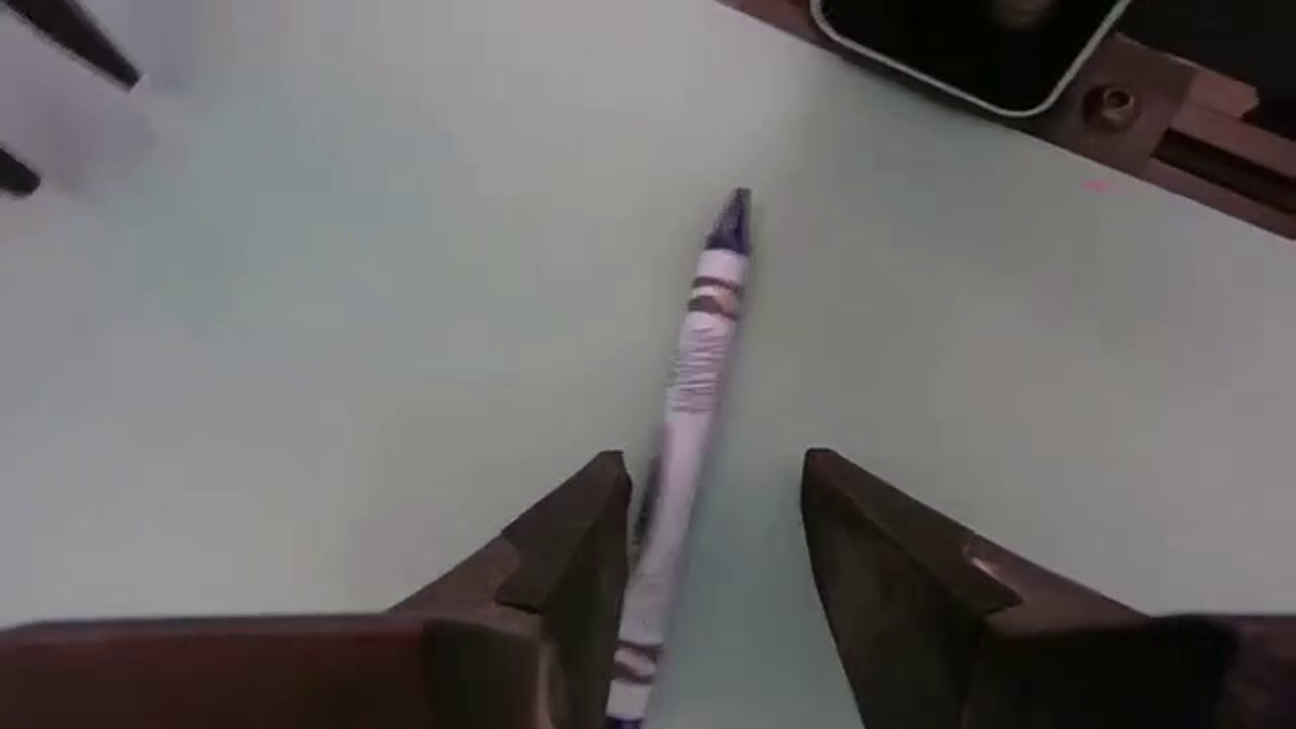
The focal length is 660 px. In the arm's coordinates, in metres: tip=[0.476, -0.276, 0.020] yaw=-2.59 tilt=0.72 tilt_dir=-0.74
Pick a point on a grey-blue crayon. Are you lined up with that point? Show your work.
Grey-blue crayon: at (689, 345)
Where the gripper would land, going straight down: (714, 484)
Error right in the picture ≈ -0.003 m
Error up in the picture ≈ 0.023 m
Picture right, in the arm's axes = (cos(yaw), sin(yaw)) = (cos(-2.59), sin(-2.59)) = (-0.852, -0.524)
Picture up, in the arm's axes = (-sin(yaw), cos(yaw)) = (0.524, -0.852)
Move = error right × picture right + error up × picture up = -0.003 × (-0.852, -0.524) + 0.023 × (0.524, -0.852) = (0.015, -0.018) m
Goal = tip + move = (0.476, -0.276) + (0.015, -0.018) = (0.491, -0.294) m
Length of the move = √(0.015² + (-0.018)²) = 0.023 m
Lined up (within 0.02 m)? 0.023 ≥ 0.02, so no
